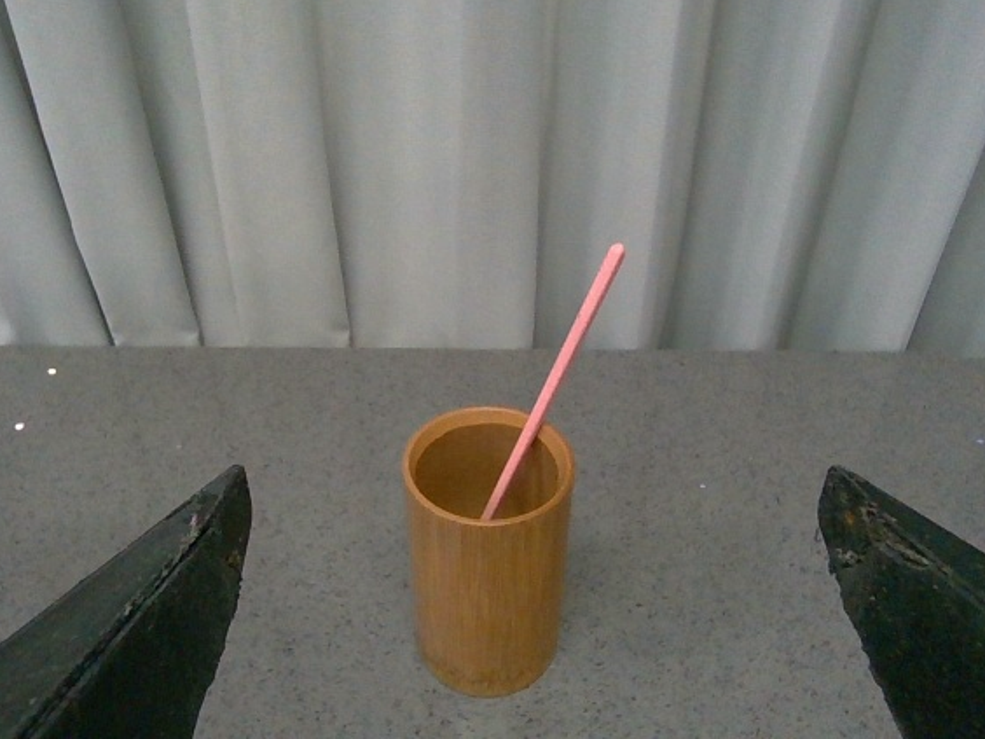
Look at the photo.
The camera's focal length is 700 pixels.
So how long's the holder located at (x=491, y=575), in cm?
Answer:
14.7 cm
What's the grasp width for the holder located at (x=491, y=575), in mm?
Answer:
72 mm
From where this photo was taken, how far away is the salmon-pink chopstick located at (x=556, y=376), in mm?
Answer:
336 mm
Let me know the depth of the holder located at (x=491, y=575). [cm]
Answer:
30.8 cm
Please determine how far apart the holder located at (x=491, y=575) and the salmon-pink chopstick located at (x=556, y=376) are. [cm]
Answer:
9.6 cm
